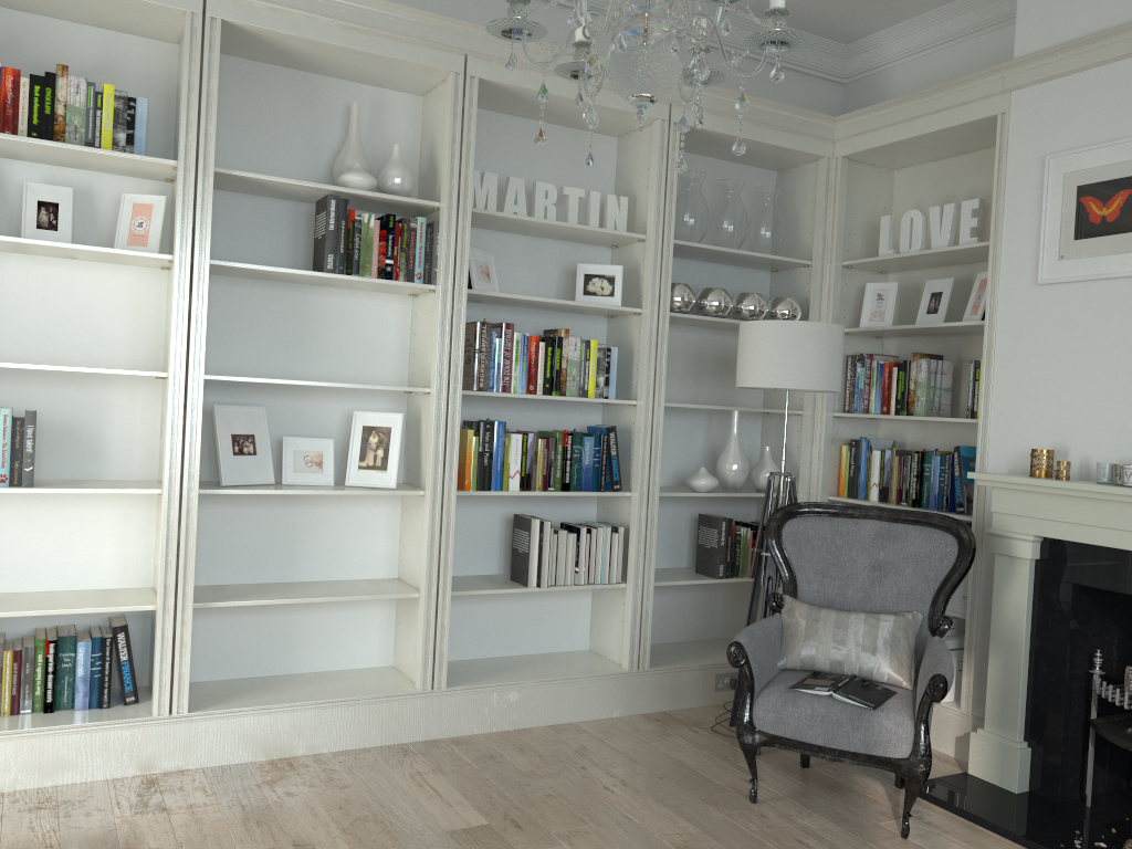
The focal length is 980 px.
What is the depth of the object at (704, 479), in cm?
459.7
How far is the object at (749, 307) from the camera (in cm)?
472.5
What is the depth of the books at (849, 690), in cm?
340.6
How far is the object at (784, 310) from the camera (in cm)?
482.8
